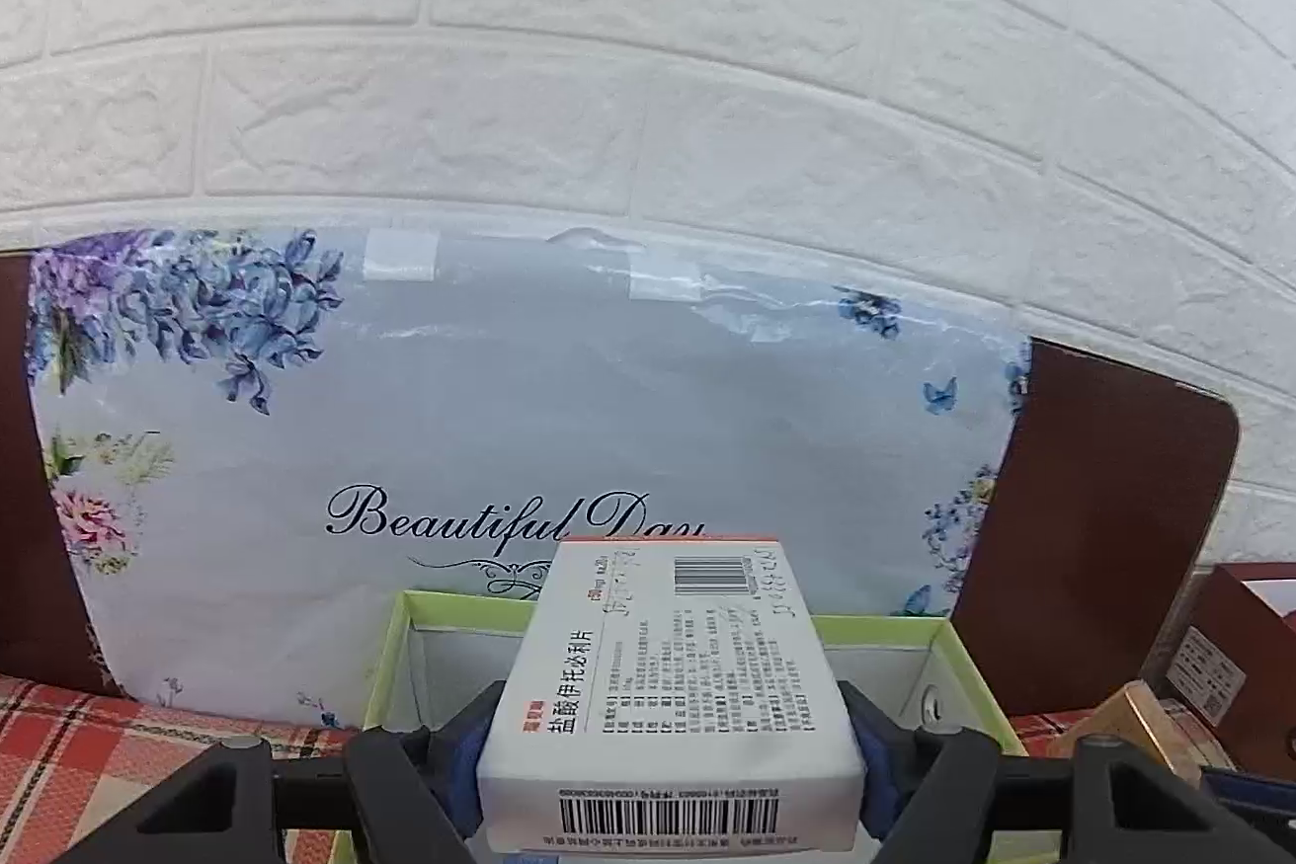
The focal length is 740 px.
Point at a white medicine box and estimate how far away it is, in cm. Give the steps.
Pixel: (673, 687)
Endpoints: (501, 699), (842, 699)
Size in pixels = 842 - 501 = 341 px
True size ≈ 6.3 cm
Depth = focal length * true size / size in pixels = 740 * 6.3 / 341 = 13.7 cm
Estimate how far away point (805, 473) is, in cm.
33.4
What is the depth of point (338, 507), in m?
0.301
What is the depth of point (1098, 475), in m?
0.369
